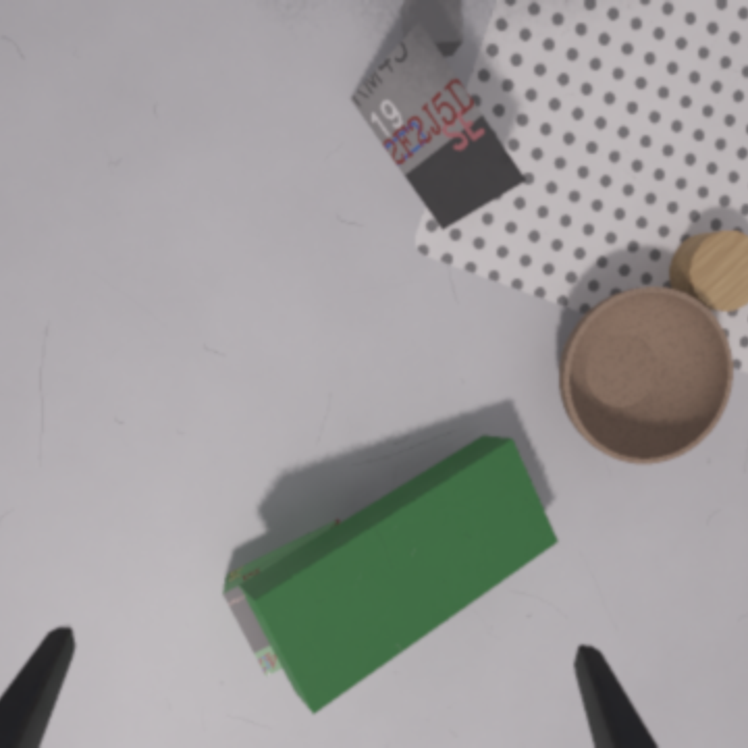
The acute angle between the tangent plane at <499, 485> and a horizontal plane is 17 degrees.
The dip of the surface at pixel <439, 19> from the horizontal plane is 0 degrees.
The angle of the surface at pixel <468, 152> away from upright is 23 degrees.
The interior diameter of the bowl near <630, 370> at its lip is 3.4in.
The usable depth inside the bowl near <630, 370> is 1.3in.
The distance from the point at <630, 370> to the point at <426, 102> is 7.3in.
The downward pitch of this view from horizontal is 80 degrees.
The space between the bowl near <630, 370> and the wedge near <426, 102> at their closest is 3.0in.
